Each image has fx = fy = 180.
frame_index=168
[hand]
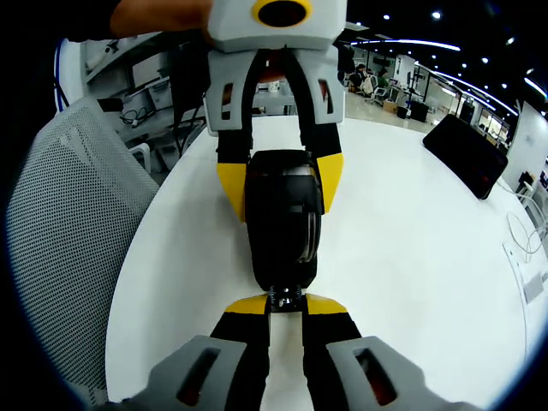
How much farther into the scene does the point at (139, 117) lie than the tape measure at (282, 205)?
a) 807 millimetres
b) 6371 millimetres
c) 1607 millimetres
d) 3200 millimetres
a
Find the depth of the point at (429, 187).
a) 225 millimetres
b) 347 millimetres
a
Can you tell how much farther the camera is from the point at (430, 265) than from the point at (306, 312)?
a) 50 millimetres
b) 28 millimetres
a
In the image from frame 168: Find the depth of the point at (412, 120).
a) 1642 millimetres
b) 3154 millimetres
b
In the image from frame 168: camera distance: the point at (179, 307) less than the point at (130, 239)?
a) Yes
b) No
a
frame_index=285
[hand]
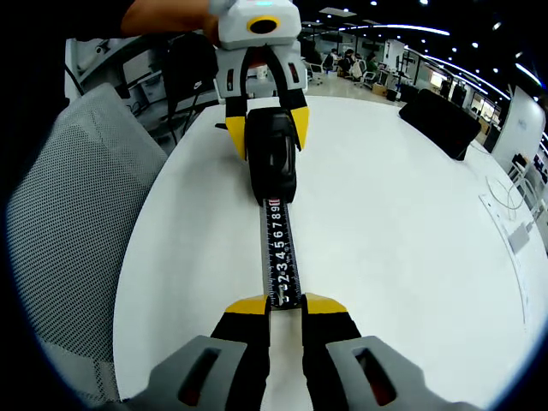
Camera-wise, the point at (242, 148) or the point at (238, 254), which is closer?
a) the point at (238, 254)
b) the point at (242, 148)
a
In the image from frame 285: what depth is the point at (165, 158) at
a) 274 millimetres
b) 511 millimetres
a
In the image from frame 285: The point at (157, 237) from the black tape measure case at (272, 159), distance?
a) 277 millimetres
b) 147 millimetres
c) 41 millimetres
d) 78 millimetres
b
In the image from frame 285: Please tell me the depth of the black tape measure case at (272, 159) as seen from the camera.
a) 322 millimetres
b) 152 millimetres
b
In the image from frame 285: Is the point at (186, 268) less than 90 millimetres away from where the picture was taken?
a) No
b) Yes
a
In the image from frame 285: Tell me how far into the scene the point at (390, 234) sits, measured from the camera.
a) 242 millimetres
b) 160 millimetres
b
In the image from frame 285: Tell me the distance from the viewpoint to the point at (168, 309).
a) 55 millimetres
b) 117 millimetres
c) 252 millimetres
b
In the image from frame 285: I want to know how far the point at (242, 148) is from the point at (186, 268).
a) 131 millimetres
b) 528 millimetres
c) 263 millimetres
a
